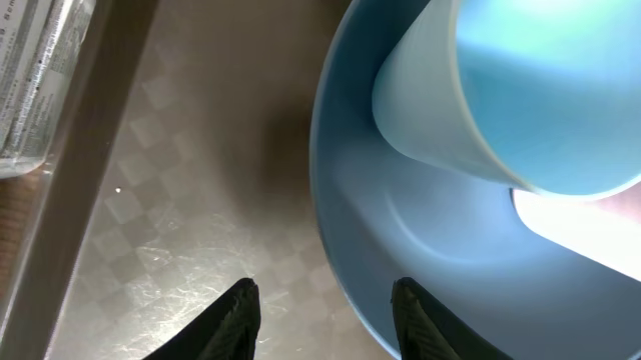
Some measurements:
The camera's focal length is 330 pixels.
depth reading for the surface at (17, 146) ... 11 centimeters
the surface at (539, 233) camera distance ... 17 centimeters
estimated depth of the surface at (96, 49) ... 13 centimeters
